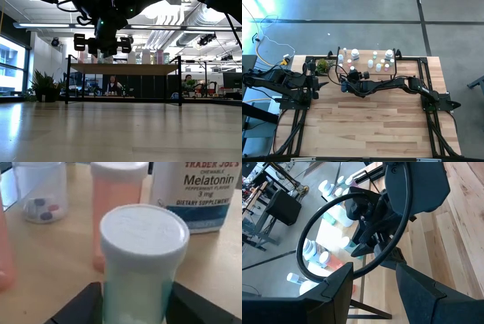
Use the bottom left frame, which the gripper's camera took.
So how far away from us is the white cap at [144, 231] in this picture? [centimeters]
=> 8.6 centimeters
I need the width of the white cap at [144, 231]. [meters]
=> 0.026 meters
